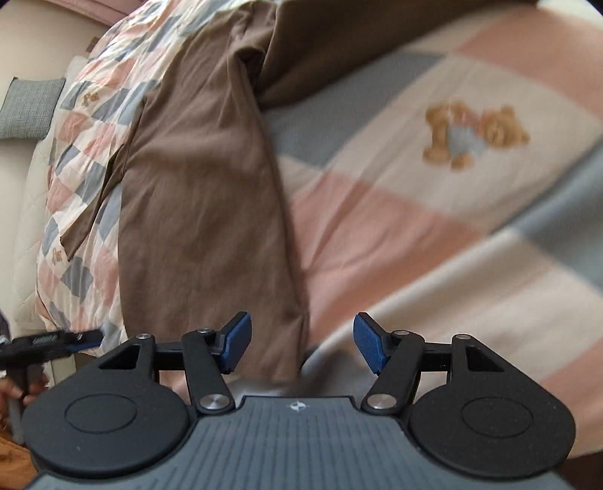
Question: How much extra distance from the camera does the quilt @ column 414, row 225 have compared with the surface at column 480, row 461? Give it in cm. Roughly is fine. Leave out the unit.
Answer: 13

Question: For the log: distance between the quilt @ column 414, row 225 and the surface at column 138, row 179? Give it in cm. Roughly is fine. Leave out the unit.
Answer: 42

Question: Length of the straight line joining the surface at column 531, row 299 and the surface at column 480, row 461? Give it in cm. Roughly is fine. Leave out the unit.
Answer: 13

